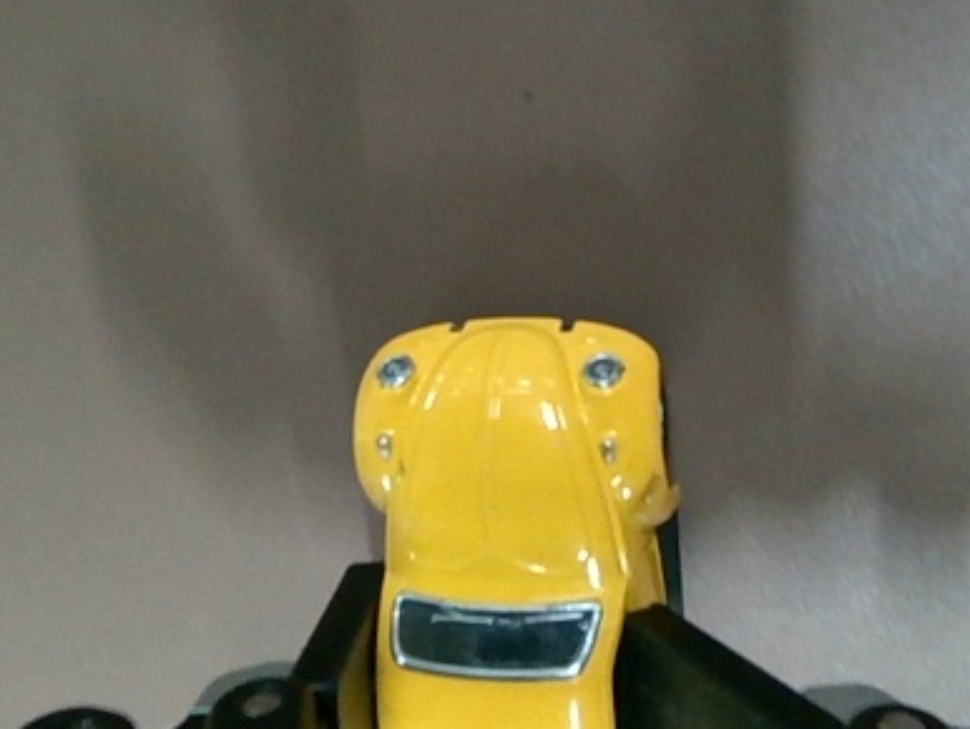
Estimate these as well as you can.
- Compute the x-y correction (end-effector frame, no approach) needed to point the gripper at the car seen at (x=506, y=478). Answer in a sentence.
- Go 0 millimeters to the left and 32 millimeters up.
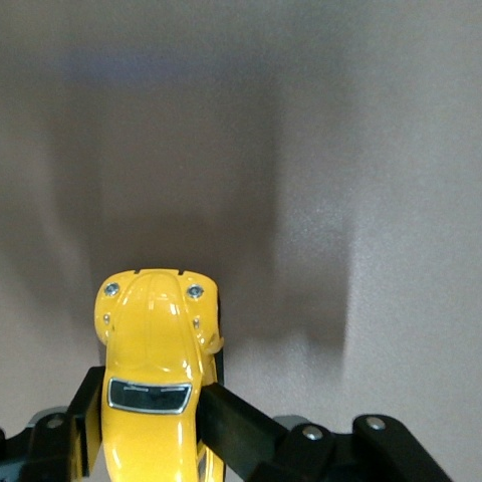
- Compute the x-y correction (end-effector frame, no approach) needed to point the gripper at the yellow beetle car seen at (x=153, y=347). Answer in a sentence.
- Go 0 millimeters to the left and 28 millimeters up.
